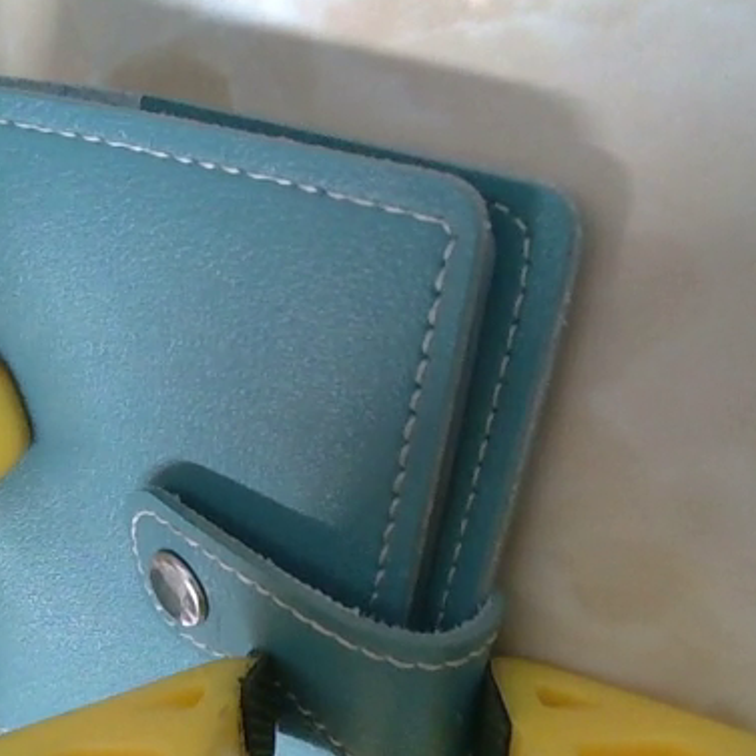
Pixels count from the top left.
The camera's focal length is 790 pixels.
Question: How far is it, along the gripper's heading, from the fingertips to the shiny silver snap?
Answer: 6mm

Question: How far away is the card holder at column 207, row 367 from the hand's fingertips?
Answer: 43mm

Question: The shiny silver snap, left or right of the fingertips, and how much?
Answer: left: 23mm

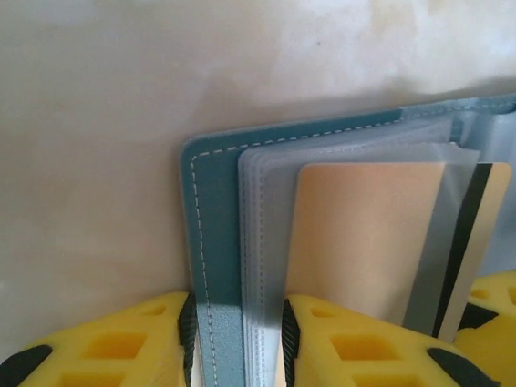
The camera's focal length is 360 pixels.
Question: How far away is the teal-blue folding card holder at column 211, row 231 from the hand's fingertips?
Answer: 25mm

